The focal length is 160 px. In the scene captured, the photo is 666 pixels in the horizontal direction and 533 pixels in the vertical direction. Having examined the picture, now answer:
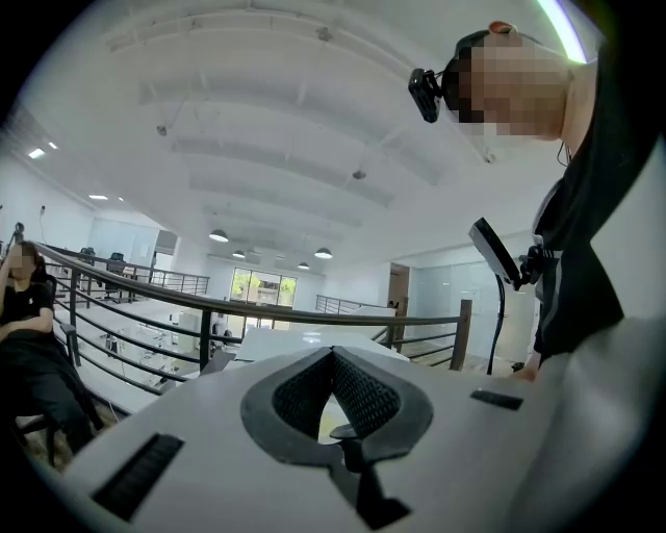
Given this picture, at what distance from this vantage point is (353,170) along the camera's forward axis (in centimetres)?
325.6

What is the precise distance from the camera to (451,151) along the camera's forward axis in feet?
6.85

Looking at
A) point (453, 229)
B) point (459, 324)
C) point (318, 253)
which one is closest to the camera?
point (459, 324)

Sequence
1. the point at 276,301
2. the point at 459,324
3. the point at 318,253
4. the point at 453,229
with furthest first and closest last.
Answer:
the point at 276,301 → the point at 318,253 → the point at 453,229 → the point at 459,324

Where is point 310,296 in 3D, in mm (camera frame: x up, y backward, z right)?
(-1418, -7735, -1137)

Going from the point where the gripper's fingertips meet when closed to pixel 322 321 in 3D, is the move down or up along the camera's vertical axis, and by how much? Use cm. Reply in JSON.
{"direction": "down", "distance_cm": 39.1}

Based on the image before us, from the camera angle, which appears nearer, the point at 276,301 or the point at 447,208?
the point at 447,208

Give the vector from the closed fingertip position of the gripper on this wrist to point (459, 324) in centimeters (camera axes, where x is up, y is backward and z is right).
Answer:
(-83.0, -189.2, 195.9)

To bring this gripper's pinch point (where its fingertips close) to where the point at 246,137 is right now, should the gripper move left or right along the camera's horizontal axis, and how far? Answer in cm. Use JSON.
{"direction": "left", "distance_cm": 178.7}

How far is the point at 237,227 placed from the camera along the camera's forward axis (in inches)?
233.07

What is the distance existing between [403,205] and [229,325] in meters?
9.08

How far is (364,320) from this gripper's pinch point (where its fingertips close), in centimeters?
133.8

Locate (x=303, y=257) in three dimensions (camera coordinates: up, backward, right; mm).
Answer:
(508, -7757, -1501)

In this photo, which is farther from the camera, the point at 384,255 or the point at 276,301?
the point at 276,301

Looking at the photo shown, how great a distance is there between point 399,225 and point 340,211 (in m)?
2.06

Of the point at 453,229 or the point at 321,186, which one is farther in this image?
the point at 321,186

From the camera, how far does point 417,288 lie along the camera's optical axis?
5.17 metres

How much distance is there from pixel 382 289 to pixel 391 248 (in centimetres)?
145.5

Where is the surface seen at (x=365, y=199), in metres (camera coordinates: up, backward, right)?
(1.963, -4.251, 0.924)

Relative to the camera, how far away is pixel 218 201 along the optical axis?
4384 mm

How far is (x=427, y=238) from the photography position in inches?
122.47

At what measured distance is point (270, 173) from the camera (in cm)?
349.8

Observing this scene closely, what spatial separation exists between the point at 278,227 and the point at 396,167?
4.57 m

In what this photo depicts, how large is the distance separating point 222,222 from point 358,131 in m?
5.88

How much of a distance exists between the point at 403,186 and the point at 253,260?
22.412 feet

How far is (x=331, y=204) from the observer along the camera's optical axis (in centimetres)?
472.8

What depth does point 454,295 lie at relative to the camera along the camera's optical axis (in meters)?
4.00
